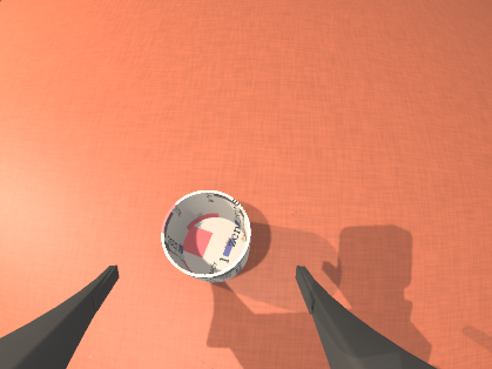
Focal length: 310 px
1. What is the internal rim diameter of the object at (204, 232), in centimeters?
4.8 centimeters
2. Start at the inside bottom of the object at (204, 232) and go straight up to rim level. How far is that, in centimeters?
4.1 centimeters
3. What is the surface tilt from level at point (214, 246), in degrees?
0 degrees
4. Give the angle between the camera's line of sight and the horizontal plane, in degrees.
66 degrees
